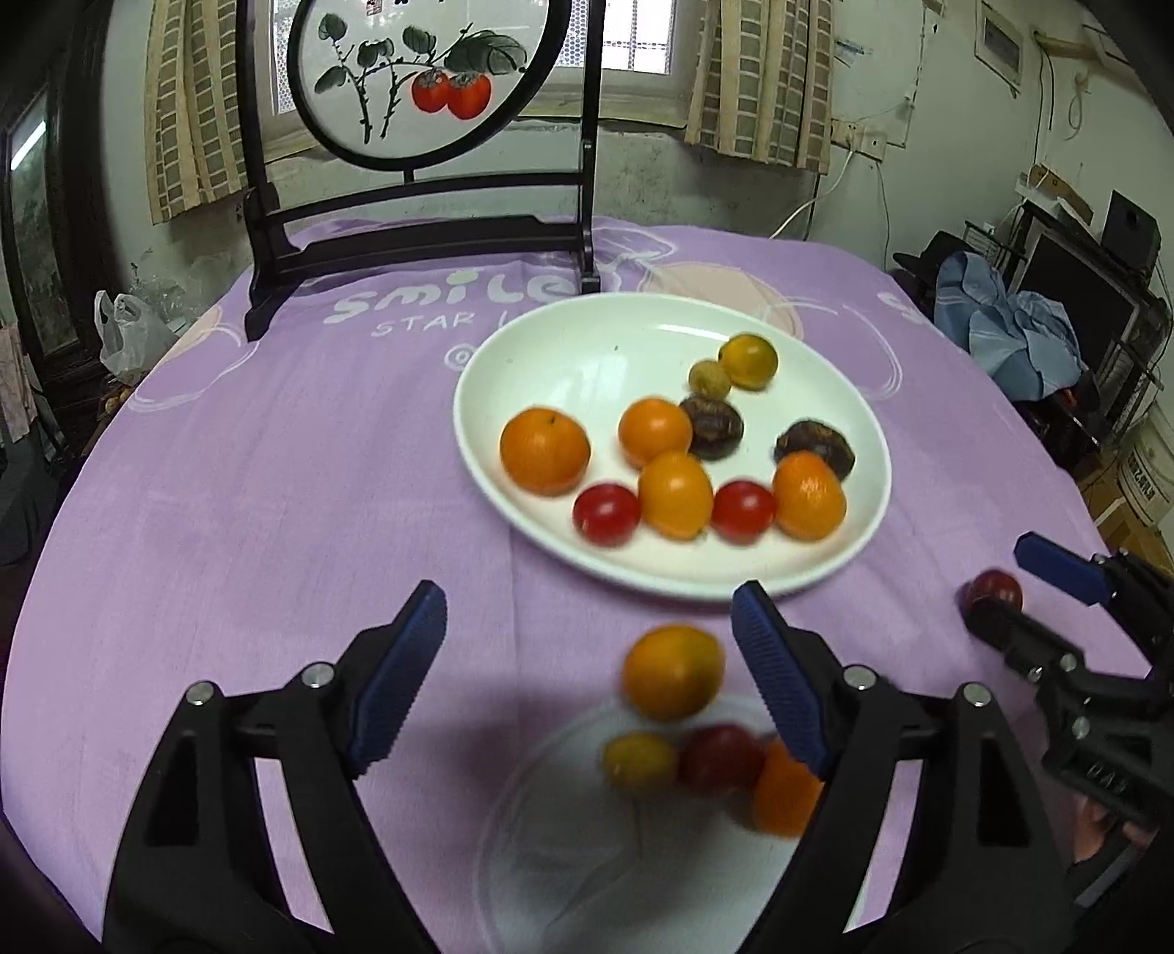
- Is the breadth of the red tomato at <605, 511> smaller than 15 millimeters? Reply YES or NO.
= NO
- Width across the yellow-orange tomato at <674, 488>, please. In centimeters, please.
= 3.5
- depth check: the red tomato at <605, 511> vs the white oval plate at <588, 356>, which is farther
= white oval plate
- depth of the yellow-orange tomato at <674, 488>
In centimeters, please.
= 19.6
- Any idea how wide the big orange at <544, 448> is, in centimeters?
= 4.3
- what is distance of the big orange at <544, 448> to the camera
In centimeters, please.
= 20.7
